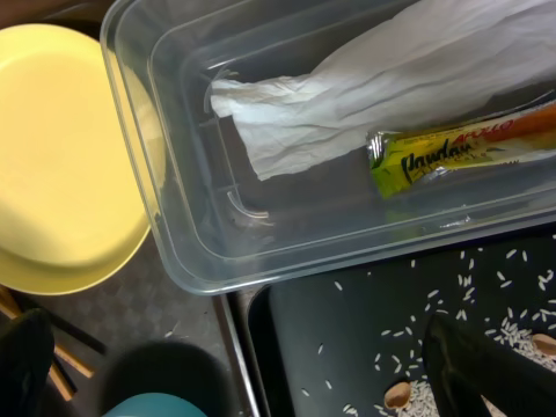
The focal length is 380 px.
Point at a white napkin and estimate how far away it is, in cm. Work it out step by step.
Location: (459, 51)
Edges: (387, 21), (426, 126)
Size in pixels = √((426 - 387)² + (126 - 21)²) = 112 px
Actual size ≈ 6.4 cm
Depth = focal length × actual size / size in pixels = 380 × 6.4 / 112 = 21.7 cm
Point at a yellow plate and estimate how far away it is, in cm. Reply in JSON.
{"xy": [34, 195], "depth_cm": 28.1}
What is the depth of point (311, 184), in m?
0.245
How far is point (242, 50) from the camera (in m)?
0.246
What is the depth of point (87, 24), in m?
0.261
